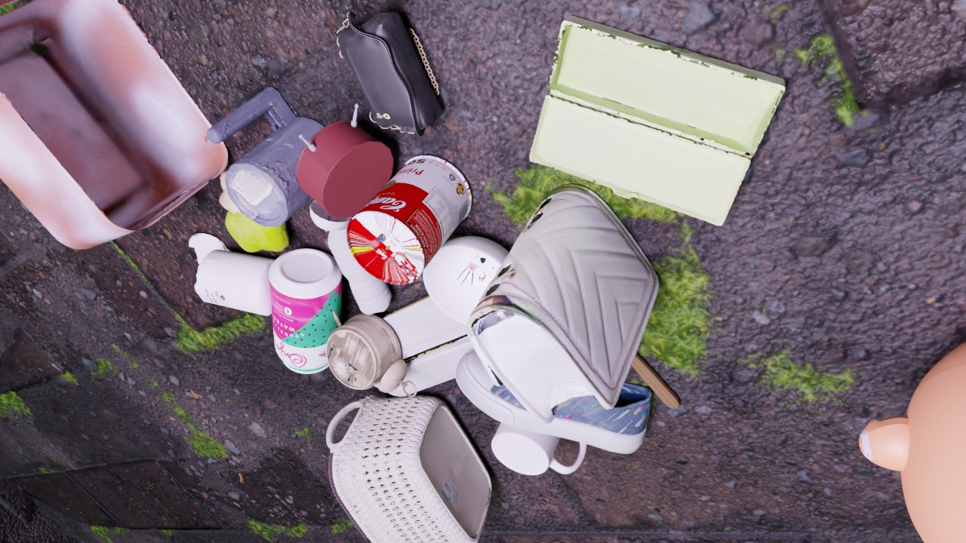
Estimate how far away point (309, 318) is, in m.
0.86
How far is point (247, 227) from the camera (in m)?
0.84
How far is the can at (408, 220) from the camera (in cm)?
71.1
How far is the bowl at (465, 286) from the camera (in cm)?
76.9
